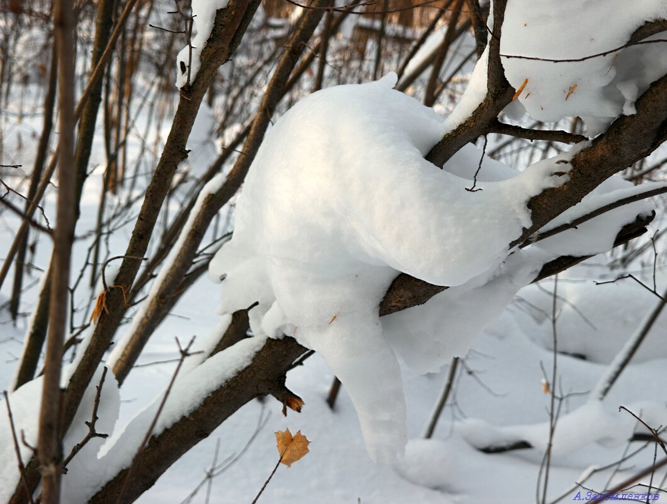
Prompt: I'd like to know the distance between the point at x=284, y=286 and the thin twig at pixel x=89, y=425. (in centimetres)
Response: approx. 39 cm

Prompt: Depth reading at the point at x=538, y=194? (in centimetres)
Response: approx. 113 cm

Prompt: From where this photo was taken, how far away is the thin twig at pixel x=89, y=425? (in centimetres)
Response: approx. 113 cm

